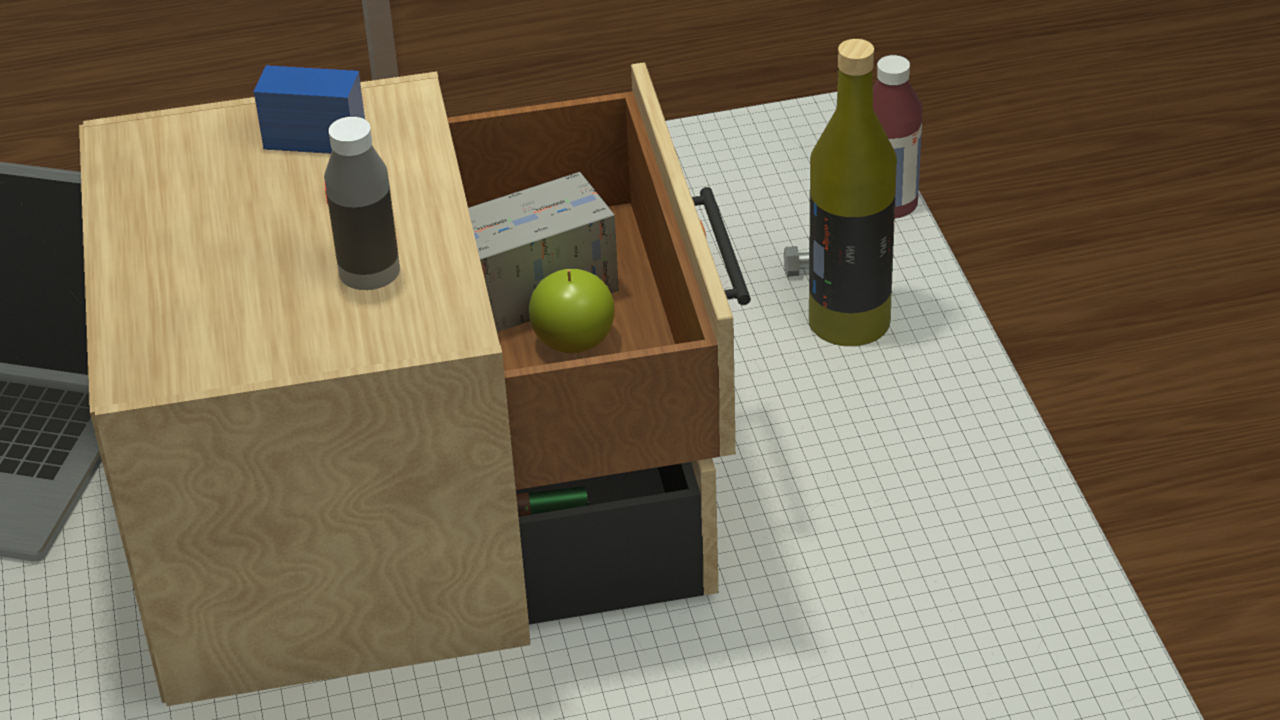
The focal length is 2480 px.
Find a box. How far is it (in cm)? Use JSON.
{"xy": [542, 242], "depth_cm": 201.2}
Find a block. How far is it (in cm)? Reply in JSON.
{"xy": [304, 106], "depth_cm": 196.5}
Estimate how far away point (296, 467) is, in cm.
183.4
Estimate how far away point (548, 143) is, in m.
2.116
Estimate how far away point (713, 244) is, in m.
2.390
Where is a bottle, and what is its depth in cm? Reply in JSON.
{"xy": [852, 212], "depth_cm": 216.7}
